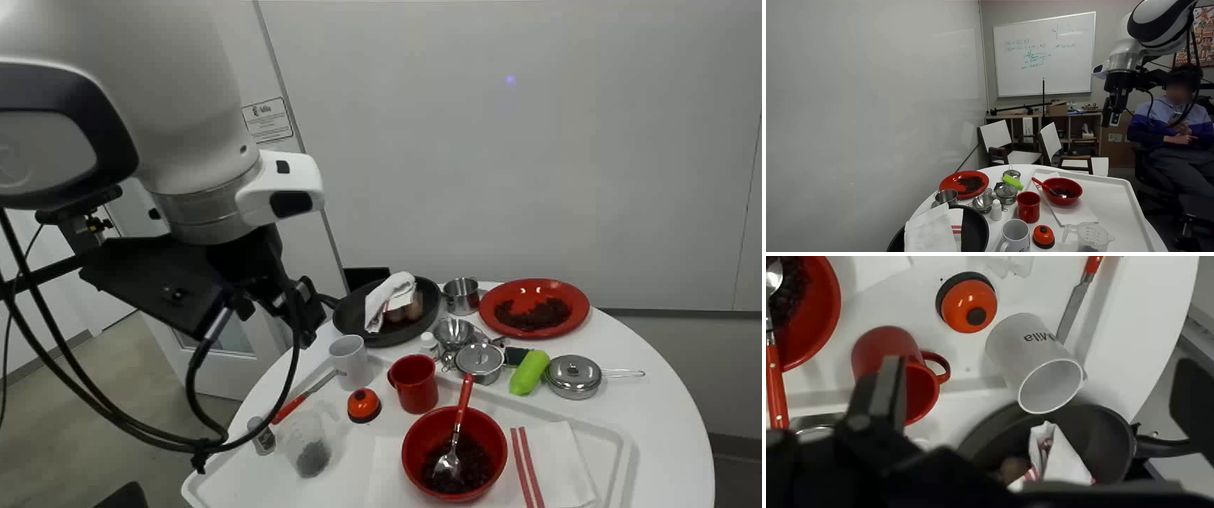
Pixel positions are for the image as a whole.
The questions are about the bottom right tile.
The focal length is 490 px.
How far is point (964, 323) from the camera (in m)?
0.545
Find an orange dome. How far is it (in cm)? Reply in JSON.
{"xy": [966, 307], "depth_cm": 53.7}
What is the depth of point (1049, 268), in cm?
59.7
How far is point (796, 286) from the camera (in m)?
0.482
